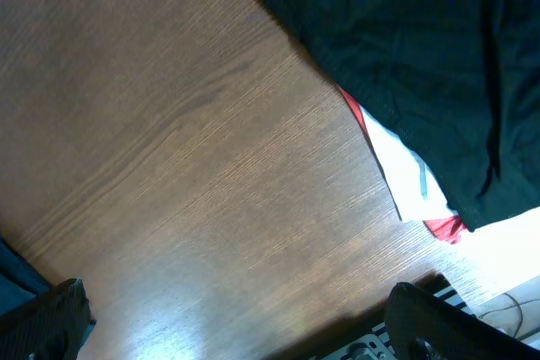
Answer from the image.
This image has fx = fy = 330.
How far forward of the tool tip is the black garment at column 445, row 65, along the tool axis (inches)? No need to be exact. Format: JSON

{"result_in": 9}

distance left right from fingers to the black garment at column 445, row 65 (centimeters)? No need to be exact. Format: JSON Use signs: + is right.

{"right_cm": 19}

